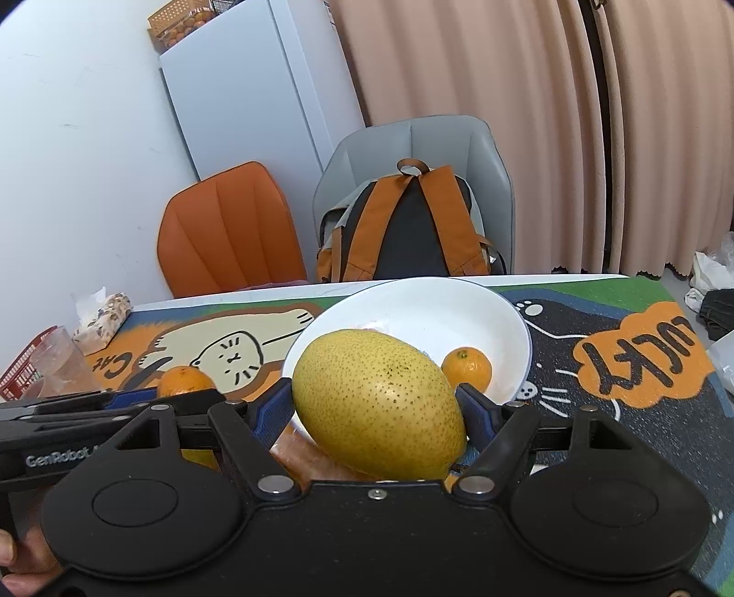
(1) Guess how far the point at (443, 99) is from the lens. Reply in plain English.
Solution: The estimated depth of the point at (443, 99) from the camera is 115.6 cm.
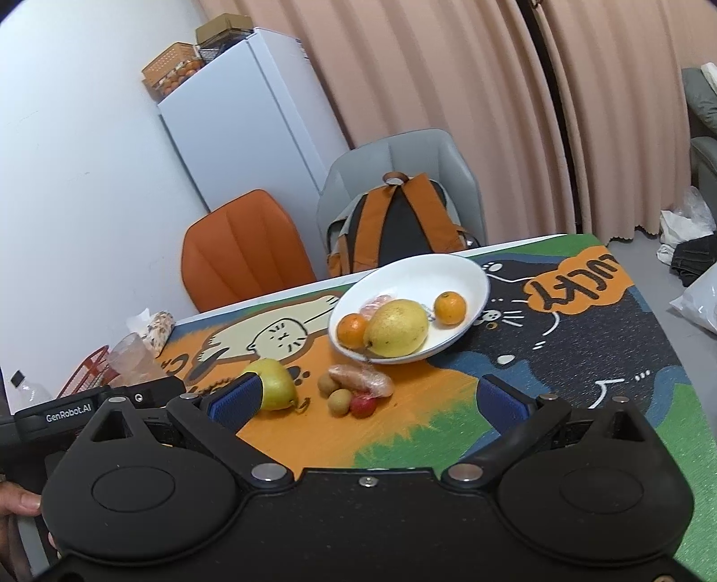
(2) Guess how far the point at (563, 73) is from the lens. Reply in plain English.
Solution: The estimated depth of the point at (563, 73) from the camera is 100.1 cm.
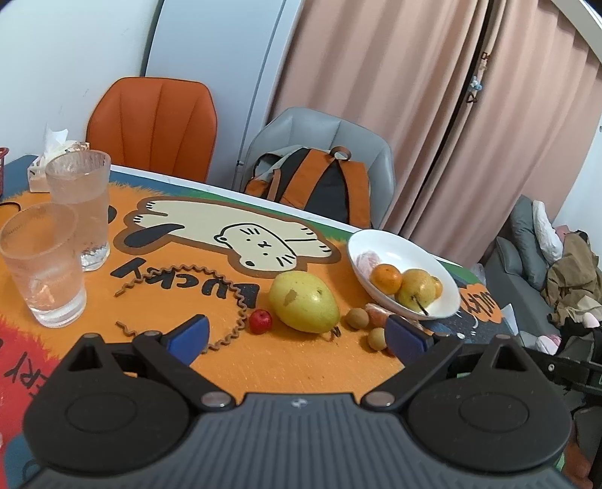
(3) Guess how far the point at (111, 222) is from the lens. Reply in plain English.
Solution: The estimated depth of the point at (111, 222) from the camera is 33.9 cm.
